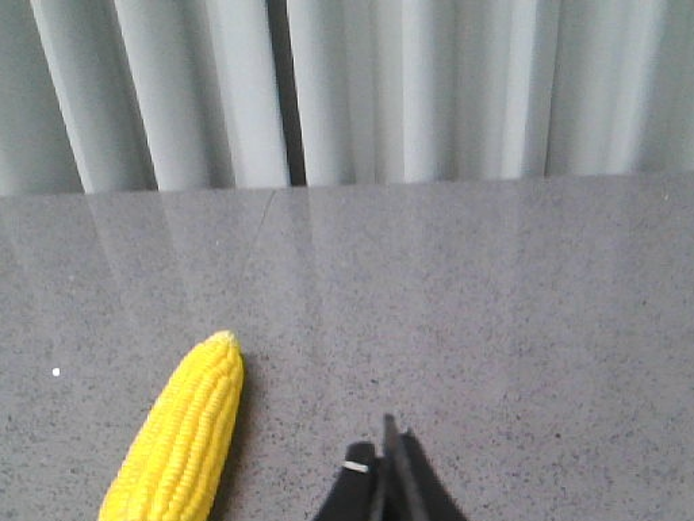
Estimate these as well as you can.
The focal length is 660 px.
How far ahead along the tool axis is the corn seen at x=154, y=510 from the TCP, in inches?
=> 7
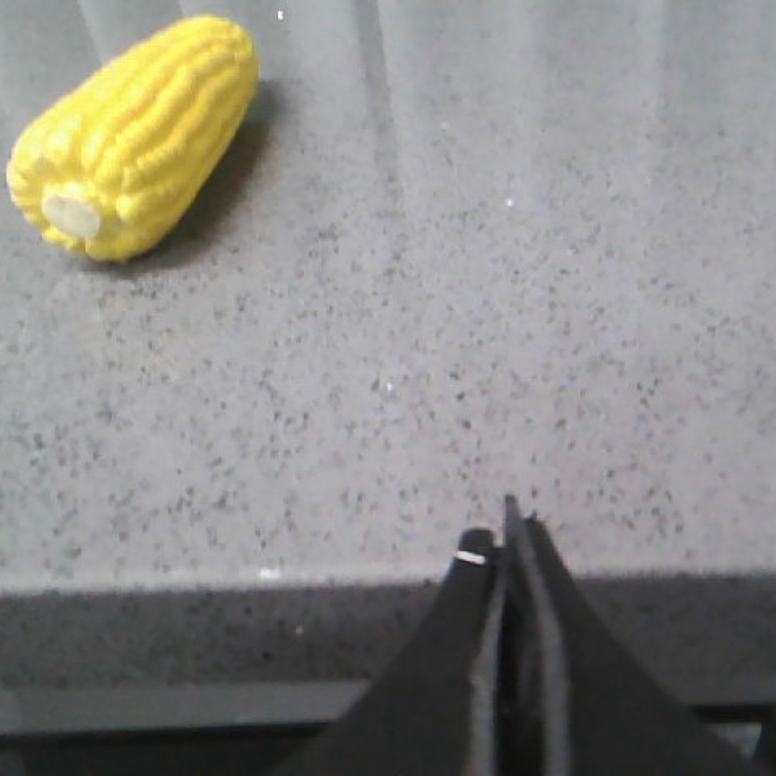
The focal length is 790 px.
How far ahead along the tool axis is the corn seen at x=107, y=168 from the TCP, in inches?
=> 6
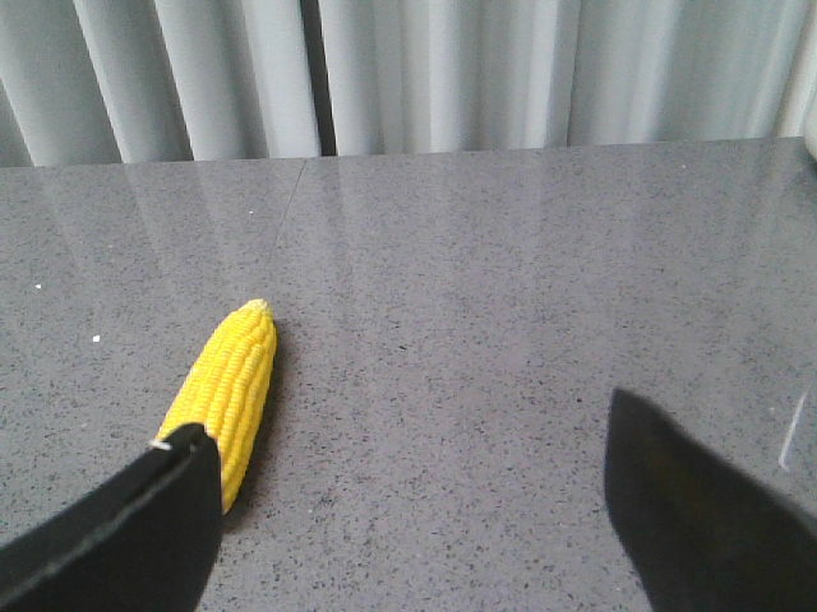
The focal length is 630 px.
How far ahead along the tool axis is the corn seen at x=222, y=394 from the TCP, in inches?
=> 8
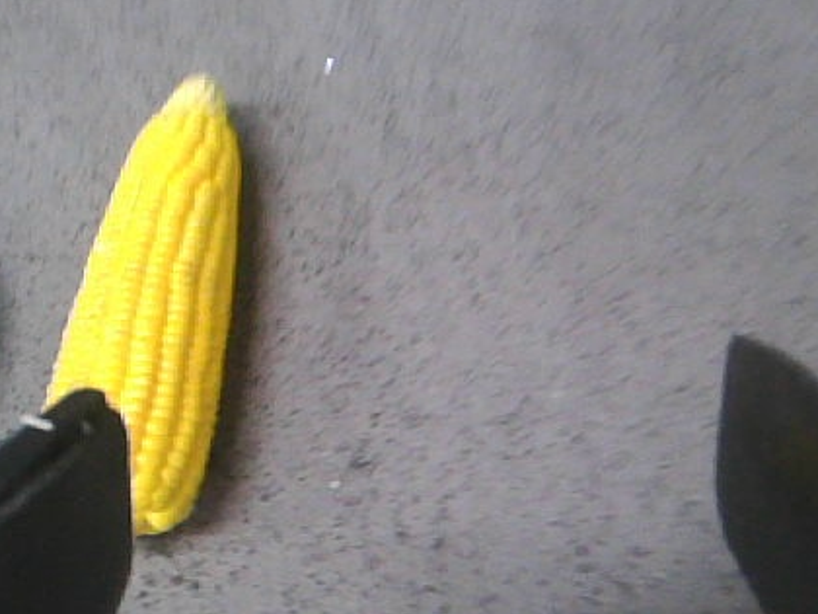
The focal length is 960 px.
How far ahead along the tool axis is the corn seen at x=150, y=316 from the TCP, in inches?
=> 7
